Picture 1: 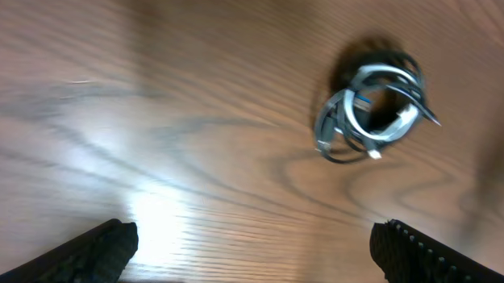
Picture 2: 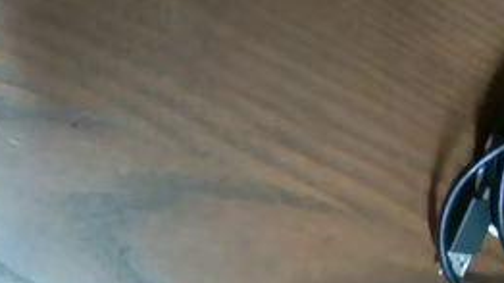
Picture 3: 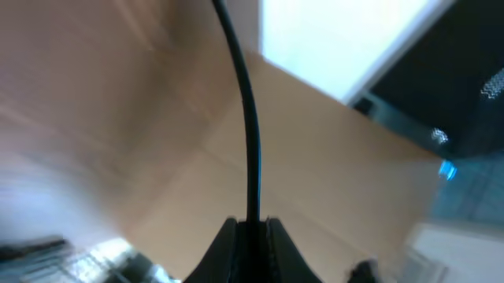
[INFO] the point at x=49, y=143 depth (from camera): 350 mm.
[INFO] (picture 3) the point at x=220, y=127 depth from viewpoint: 930 mm.
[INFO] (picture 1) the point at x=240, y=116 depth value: 240 mm.
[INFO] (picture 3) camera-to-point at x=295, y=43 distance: 797 mm.
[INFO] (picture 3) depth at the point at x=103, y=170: 495 mm.
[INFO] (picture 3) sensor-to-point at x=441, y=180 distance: 839 mm.
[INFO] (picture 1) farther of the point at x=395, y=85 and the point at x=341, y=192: The point at x=341, y=192.
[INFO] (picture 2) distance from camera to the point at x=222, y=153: 245 mm.
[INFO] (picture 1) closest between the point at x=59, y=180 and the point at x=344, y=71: The point at x=59, y=180.
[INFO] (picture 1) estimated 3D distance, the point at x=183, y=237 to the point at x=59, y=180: 118 mm.
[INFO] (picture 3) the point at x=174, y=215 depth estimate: 878 mm.
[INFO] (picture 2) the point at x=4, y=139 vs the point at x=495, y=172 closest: The point at x=4, y=139.
